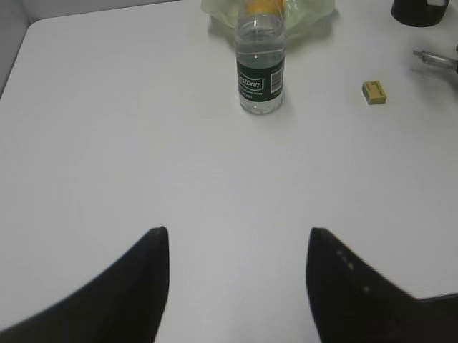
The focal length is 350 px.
L/R offset to the bottle at column 260, row 28:
0.028 metres to the right.
TCP to the bottle at column 260, row 28 along tool axis:
0.303 metres.
